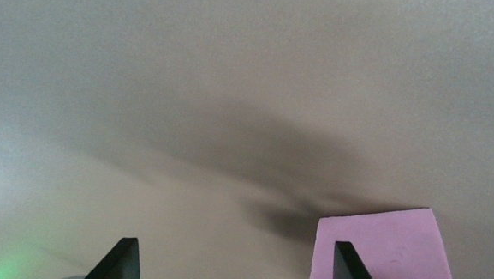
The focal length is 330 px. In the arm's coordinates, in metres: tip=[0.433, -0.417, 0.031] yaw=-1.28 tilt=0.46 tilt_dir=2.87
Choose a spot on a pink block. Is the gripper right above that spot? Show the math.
Pink block: pixel (398, 244)
Going straight down, the gripper lands at: (256, 207)
Gap right in the image ≈ 0.076 m
Gap up in the image ≈ 0.012 m, ignoring height (the point only appears below the landing spot because of the viewpoint)
Image right, in the arm's axes = (cos(yaw), sin(yaw)) = (cos(-1.28), sin(-1.28)) = (0.287, -0.958)
Image up, in the arm's axes = (-sin(yaw), cos(yaw)) = (0.958, 0.287)
Move = gap right * image right + gap up * image up = 0.076 * (0.287, -0.958) + 0.012 * (0.958, 0.287) = (0.033, -0.069) m
Target = tip + move = (0.433, -0.417) + (0.033, -0.069) = (0.466, -0.486) m
Distance to move = sqrt(0.033^2 + (-0.069)^2) = 0.076 m
Lined up (within 0.02 m)? 0.076 >= 0.02, so no
